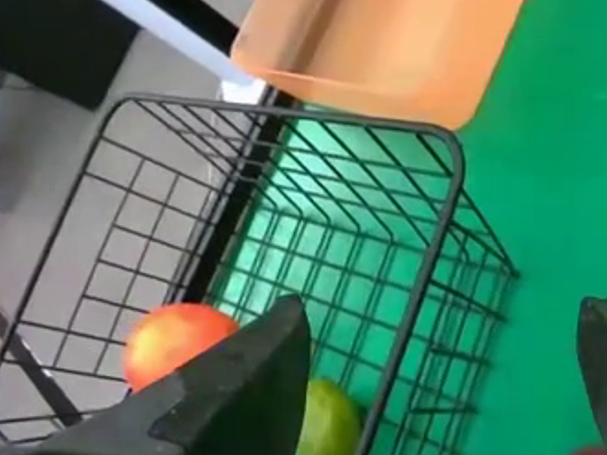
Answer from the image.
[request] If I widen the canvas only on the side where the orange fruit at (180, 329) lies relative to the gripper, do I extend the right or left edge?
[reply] Left.
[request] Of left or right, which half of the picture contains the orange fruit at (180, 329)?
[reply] Left.
